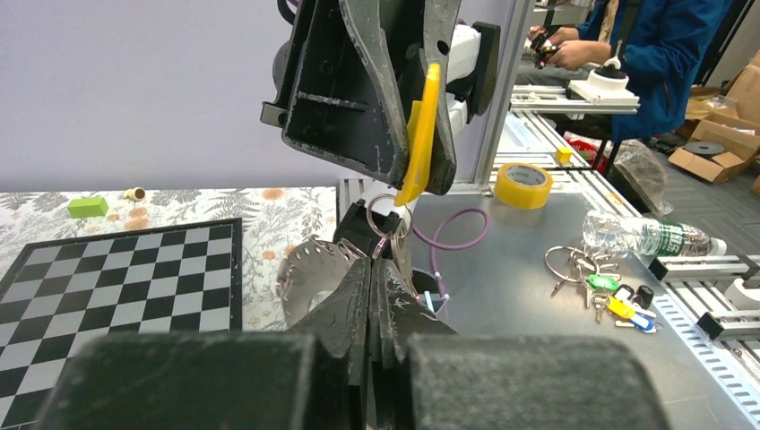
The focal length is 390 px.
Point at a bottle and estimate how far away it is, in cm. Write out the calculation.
Position in the image: (616, 233)
Endpoints: (652, 255), (657, 221)
Size in pixels = √((657 - 652)² + (255 - 221)²) = 34 px
True size ≈ 5.9 cm
Depth = focal length · true size / size in pixels = 390 · 5.9 / 34 = 67.7 cm
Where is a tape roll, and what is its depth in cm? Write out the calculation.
Position in the image: (523, 179)
Endpoints: (497, 177), (549, 194)
Size in pixels = √((549 - 497)² + (194 - 177)²) = 55 px
True size ≈ 10.3 cm
Depth = focal length · true size / size in pixels = 390 · 10.3 / 55 = 73.0 cm
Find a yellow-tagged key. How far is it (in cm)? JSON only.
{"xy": [618, 308], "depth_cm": 55.5}
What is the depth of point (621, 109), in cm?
118.8
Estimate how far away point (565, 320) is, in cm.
54.3
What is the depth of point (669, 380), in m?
0.475
